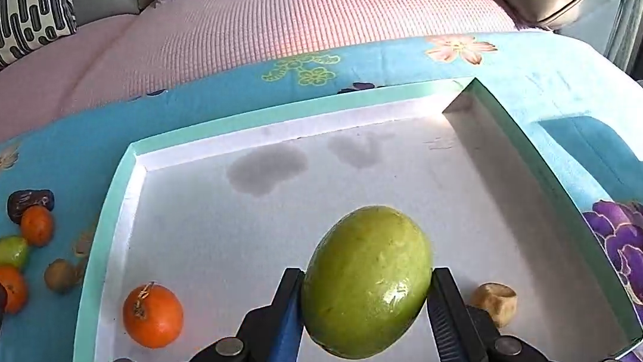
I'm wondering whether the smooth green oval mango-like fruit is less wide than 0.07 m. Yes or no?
Yes
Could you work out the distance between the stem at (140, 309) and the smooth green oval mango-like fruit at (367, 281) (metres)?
0.138 m
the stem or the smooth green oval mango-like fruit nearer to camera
The smooth green oval mango-like fruit
